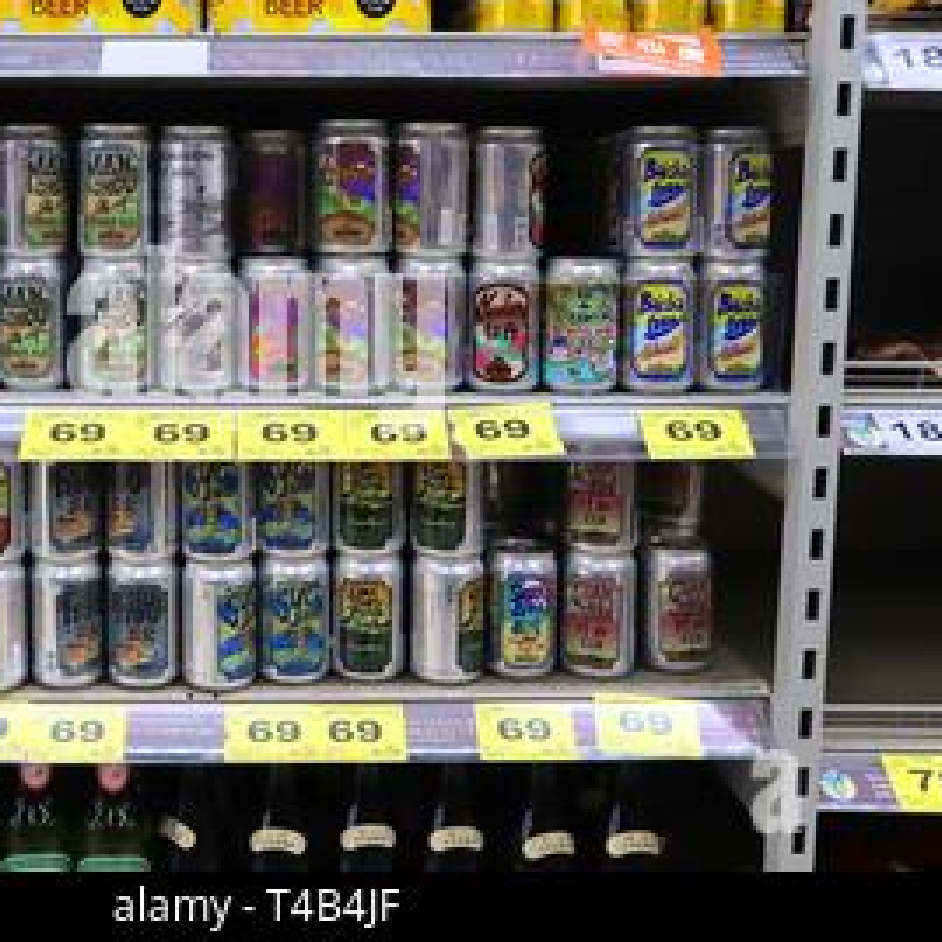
the beer can at x=218, y=625 width, estimated: 0.06 m
